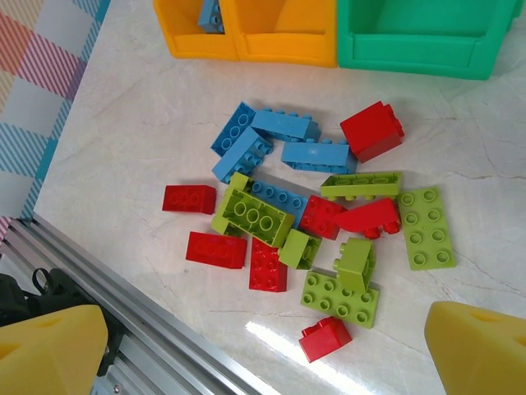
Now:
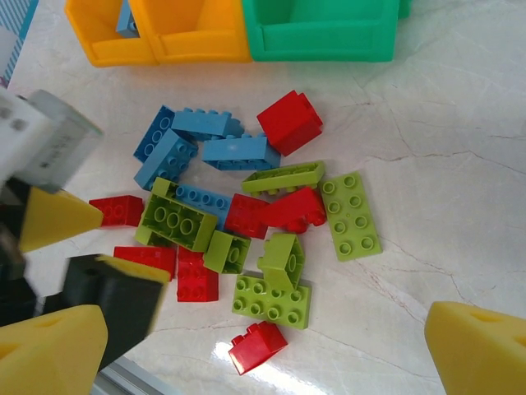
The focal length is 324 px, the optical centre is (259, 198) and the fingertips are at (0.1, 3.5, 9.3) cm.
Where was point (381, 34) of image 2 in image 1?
[482, 53]
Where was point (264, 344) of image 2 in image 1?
[334, 339]
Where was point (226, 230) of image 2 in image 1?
[300, 228]
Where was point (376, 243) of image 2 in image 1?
[452, 258]
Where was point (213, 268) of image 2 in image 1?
[287, 263]
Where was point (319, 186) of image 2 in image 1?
[397, 197]
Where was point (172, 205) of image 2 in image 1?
[252, 201]
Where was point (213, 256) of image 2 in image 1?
[288, 252]
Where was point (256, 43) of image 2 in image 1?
[345, 50]
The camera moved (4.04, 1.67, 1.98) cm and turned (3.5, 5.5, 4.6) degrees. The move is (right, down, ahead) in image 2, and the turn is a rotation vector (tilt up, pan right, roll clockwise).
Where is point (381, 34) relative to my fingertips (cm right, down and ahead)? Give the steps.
Match in image 1: (482, 53)
Lens distortion: small
Without the rotation = (482, 53) rotated by (-3.5, -5.5, -4.6) degrees = (424, 69)
Shift in x = 424 - 381 = 43 px
Pixels from centre = 424 - 259 = 165 px
Depth = (focal length * move right - pixels from centre * move ahead) / shift = (324 * 4.04 - 165 * 1.98) / 43 = (1308.96 - 326.7) / 43 = 982.26 / 43 = 22.8 cm
Right of the camera ≈ 8.8 cm
Down from the camera ≈ -11.6 cm
From the fingertips = (right, down, depth) - fingertips = (8.8, -11.6, 22.8) - (0.1, 3.5, 9.3) = (8.7, -15.1, 13.5) cm
Between the fingers? no
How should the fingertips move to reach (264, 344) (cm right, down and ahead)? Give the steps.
Match in image 1: (334, 339)
Lens distortion: small
Without the rotation = (334, 339) rotated by (-3.5, -5.5, -4.6) degrees = (315, 355)
Shift in x = 315 - 264 = 51 px
Pixels from centre = 315 - 259 = 56 px
Depth = (focal length * move right - pixels from centre * move ahead) / shift = (324 * 4.04 - 56 * 1.98) / 51 = (1308.96 - 110.88) / 51 = 1198.08 / 51 = 23.5 cm
Right of the camera = (x - centre x) * depth / focal length = (264 - 259) * 23.5 / 324 = 0.4 cm
Down from the camera = (y - centre y) * depth / focal length = (344 - 198) * 23.5 / 324 = 10.6 cm
From the fingertips = (right, down, depth) - fingertips = (0.4, 10.6, 23.5) - (0.1, 3.5, 9.3) = (0.3, 7.1, 14.2) cm
Between the fingers? no
